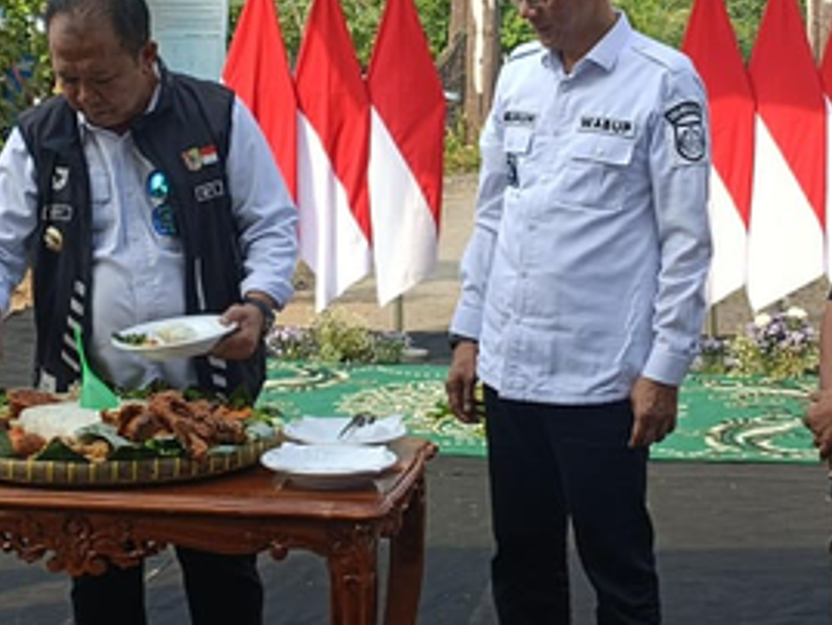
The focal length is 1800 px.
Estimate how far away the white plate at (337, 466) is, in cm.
316.6
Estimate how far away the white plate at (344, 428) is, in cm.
342.8
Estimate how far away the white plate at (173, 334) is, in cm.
341.0
